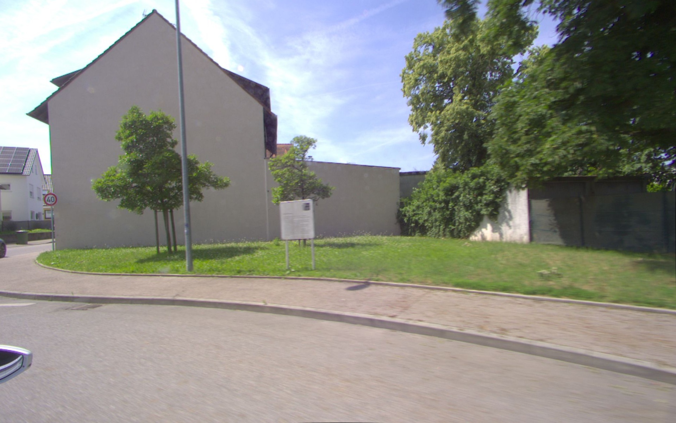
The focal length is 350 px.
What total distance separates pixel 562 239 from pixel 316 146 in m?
9.12

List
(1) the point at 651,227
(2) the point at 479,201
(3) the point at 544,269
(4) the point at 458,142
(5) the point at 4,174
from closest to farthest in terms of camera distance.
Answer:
(3) the point at 544,269 < (1) the point at 651,227 < (2) the point at 479,201 < (4) the point at 458,142 < (5) the point at 4,174

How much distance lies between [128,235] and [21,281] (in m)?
8.81

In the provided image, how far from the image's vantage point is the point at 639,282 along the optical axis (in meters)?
5.51

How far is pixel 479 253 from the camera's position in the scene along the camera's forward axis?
8.77 m

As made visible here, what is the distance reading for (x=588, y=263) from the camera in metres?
7.16

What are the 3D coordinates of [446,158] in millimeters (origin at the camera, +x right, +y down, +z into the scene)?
(7724, -4063, 24639)

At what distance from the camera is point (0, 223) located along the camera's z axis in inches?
1342

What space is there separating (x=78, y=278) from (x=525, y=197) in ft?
46.0

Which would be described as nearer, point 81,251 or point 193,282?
point 193,282

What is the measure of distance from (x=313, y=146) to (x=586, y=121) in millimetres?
8864

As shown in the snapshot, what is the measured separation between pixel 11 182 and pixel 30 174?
6.28 ft

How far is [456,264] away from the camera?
7.79m

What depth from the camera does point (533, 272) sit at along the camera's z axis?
6.49 metres

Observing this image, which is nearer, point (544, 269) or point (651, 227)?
point (544, 269)

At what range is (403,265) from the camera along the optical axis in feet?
26.3

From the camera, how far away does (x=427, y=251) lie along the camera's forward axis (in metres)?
10.2

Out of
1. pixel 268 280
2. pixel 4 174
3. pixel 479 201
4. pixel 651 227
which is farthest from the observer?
pixel 4 174

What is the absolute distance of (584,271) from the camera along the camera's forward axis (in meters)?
6.23

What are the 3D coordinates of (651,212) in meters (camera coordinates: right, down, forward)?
(7.74, -0.14, 8.56)

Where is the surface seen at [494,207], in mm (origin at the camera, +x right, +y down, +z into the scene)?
(6064, -388, 13471)

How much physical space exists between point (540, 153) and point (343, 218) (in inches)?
467

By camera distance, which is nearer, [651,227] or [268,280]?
[268,280]
